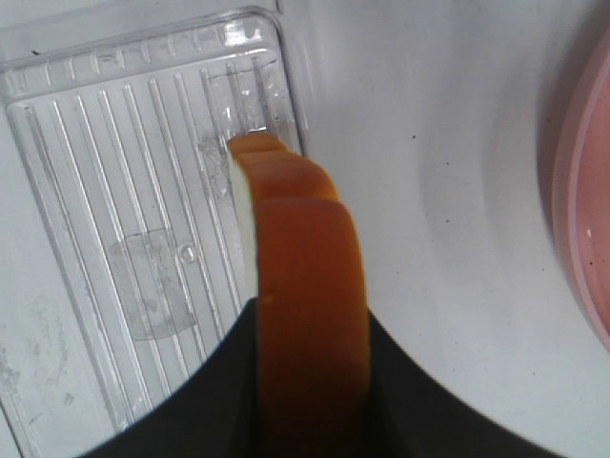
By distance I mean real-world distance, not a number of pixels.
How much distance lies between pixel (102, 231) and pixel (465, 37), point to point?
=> 0.176 m
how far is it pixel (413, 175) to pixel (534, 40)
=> 0.070 m
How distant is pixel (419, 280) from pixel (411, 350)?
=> 0.035 m
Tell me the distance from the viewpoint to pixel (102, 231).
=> 0.214 m
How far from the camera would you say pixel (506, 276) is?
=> 0.212 m
